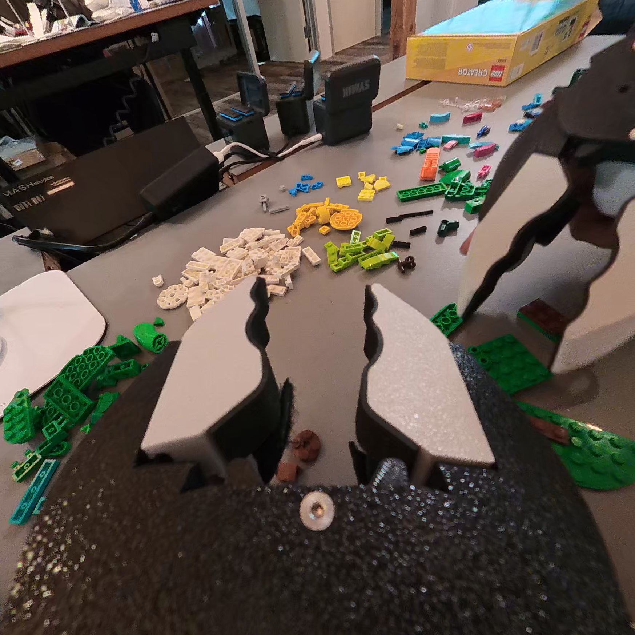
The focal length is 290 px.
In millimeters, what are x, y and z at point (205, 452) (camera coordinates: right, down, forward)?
(-24, 28, 63)

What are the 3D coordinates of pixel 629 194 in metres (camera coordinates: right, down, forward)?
(0.154, -0.062, 0.145)

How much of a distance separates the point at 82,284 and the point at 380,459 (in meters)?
0.351

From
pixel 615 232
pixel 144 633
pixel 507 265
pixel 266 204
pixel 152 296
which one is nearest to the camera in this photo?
pixel 144 633

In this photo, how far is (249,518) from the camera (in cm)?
4.9

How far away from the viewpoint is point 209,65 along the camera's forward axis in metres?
3.849

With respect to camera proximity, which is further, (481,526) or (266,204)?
(266,204)

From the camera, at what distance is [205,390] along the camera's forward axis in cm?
7.5

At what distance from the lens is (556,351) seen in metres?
0.143

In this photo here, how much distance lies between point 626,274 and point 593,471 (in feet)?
0.299

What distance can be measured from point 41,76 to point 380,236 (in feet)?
5.298

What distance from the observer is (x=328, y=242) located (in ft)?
0.922

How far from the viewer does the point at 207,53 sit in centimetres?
370.8

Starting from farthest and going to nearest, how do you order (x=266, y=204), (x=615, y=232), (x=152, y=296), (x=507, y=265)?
(x=266, y=204), (x=152, y=296), (x=507, y=265), (x=615, y=232)

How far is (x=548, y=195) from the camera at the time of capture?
0.146 metres

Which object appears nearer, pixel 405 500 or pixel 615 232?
pixel 405 500

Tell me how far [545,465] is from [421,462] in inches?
0.96

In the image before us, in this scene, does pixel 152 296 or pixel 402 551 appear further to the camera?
pixel 152 296

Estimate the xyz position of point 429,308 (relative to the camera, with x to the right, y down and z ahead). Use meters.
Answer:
(0.082, -0.007, 0.216)

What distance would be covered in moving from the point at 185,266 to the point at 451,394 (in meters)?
0.284

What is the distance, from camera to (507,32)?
0.411m

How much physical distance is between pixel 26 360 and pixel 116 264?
121mm

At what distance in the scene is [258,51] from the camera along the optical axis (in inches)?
164.61
